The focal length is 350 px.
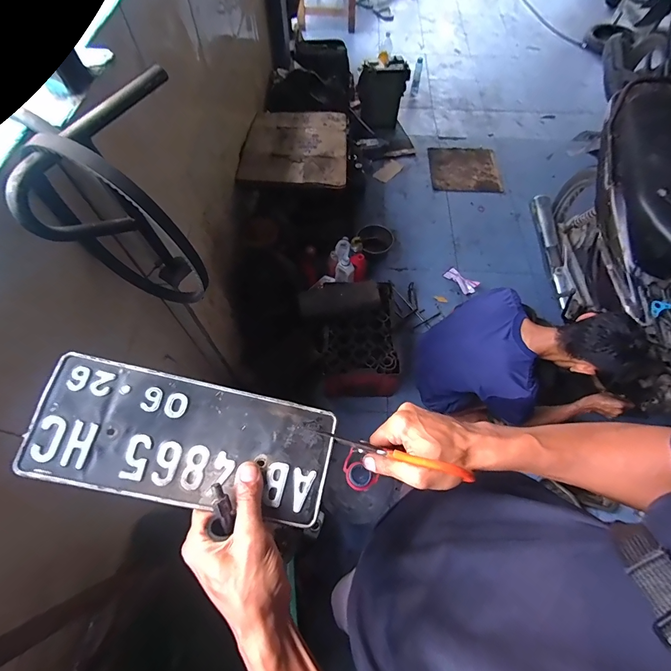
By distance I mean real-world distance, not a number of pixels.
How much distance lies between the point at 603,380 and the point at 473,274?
82.0 centimetres

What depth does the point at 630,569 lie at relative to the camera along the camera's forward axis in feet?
0.683

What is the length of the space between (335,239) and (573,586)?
82.42 inches

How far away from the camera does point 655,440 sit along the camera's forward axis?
35.9 cm

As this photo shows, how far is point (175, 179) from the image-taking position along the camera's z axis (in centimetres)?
105.5

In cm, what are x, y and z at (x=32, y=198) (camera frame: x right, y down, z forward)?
(-46.3, -20.9, 53.4)

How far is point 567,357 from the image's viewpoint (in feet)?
3.437

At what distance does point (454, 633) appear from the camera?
28.4 cm

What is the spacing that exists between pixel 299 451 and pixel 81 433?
200 mm

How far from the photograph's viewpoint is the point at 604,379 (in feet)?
4.589

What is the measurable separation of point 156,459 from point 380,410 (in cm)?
131.2

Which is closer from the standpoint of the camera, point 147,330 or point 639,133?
point 147,330

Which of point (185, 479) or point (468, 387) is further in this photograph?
point (468, 387)

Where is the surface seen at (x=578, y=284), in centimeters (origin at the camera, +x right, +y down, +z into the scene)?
(102.6, -21.5, 147.9)

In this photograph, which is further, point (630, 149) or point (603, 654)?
point (630, 149)

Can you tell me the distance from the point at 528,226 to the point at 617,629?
7.707 ft

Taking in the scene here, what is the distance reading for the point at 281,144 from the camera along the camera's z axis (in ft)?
5.525

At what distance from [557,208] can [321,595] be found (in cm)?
208.4

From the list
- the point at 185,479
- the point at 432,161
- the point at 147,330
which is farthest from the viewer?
the point at 432,161

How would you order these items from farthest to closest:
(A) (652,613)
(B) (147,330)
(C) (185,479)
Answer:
(B) (147,330)
(C) (185,479)
(A) (652,613)

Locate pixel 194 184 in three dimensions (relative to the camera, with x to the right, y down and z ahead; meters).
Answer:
(-0.467, -0.501, 1.159)

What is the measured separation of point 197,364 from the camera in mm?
1150

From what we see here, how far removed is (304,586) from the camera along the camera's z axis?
1079 millimetres
